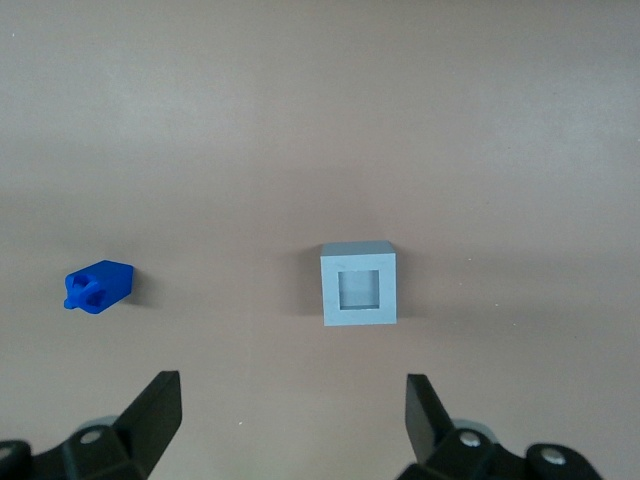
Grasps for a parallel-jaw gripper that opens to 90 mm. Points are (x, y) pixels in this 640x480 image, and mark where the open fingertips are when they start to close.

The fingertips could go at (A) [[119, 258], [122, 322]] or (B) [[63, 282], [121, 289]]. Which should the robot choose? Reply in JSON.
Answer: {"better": "B", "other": "misses"}

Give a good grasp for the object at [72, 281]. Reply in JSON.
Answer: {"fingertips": [[79, 262], [103, 317]]}

